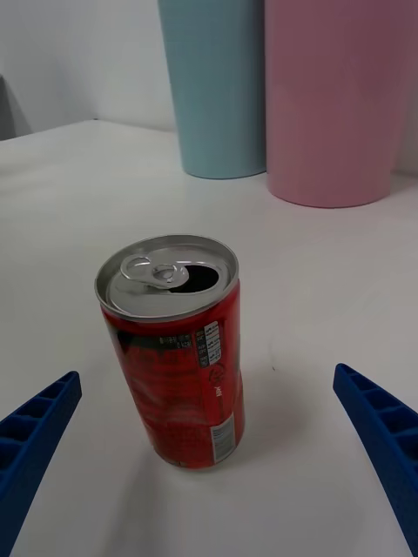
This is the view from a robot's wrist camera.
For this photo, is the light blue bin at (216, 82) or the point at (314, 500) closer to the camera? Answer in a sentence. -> Between the light blue bin at (216, 82) and the point at (314, 500), the one closer to the camera is the point at (314, 500).
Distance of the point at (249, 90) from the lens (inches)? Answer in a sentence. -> The range from the camera to the point at (249, 90) is 16.5 inches.
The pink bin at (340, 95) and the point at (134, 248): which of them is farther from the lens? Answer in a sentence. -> For the pink bin at (340, 95) versus the point at (134, 248), the deeper object is the pink bin at (340, 95).
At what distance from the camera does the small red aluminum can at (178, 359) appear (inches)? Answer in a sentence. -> Measured from the camera, the small red aluminum can at (178, 359) is 4.5 inches away.
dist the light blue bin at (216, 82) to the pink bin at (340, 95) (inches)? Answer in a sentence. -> In the real scene, the light blue bin at (216, 82) and the pink bin at (340, 95) are separated by 6.4 inches, point to point.
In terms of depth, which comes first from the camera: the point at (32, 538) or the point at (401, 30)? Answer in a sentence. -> Between the point at (32, 538) and the point at (401, 30), the one that comes first in depth is the point at (32, 538).
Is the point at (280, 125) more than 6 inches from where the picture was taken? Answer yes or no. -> Yes.
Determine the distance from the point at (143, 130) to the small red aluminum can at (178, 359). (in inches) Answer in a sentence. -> The point at (143, 130) and the small red aluminum can at (178, 359) sit about 30.7 inches from each other.
